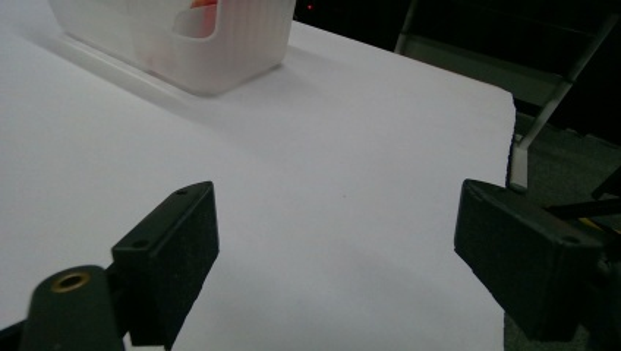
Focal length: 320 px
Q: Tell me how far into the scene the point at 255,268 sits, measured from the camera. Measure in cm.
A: Somewhere near 16.1 centimetres.
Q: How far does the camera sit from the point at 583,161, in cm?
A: It's roughly 171.2 centimetres from the lens.
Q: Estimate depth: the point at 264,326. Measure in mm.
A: It's 140 millimetres away.
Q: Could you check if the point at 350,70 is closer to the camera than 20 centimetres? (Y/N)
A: N
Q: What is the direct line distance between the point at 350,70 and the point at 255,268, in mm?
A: It comes to 287 millimetres.
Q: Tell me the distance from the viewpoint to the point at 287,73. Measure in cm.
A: The depth is 34.7 centimetres.
